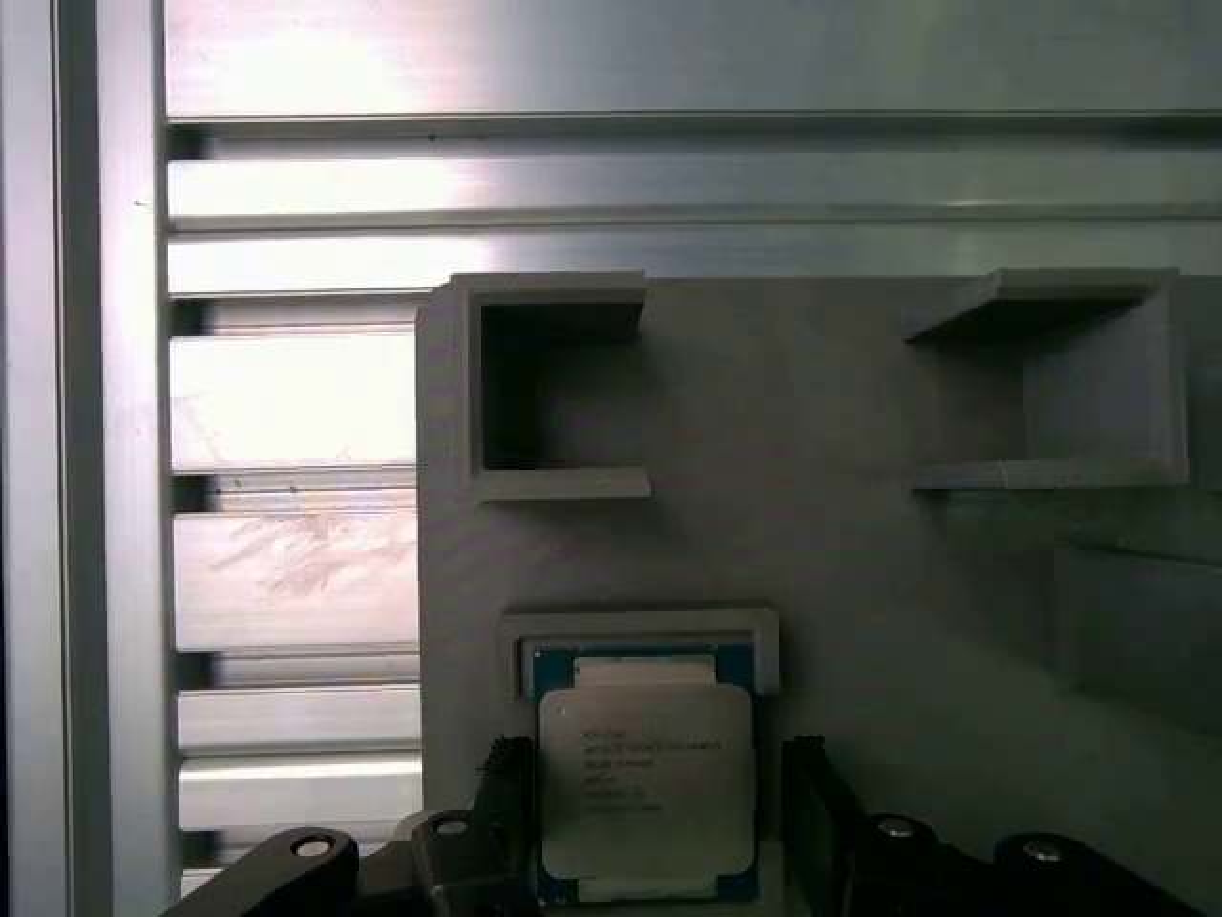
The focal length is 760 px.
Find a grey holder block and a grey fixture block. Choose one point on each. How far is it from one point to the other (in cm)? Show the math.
Grey holder block: at (1062, 362), depth: about 15.5 cm
Grey fixture block: at (1138, 616), depth: about 14.7 cm
Offset in the image plane: about 5.2 cm
Depth offset = 15.5 - 14.7 = 0.8 cm
Distance = sqrt(offset in the image plane^2 + depth offset^2) = sqrt(5.2^2 + 0.8^2) = 5.3 cm
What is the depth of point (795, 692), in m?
0.17
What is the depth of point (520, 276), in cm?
13.0
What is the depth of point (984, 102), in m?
0.18
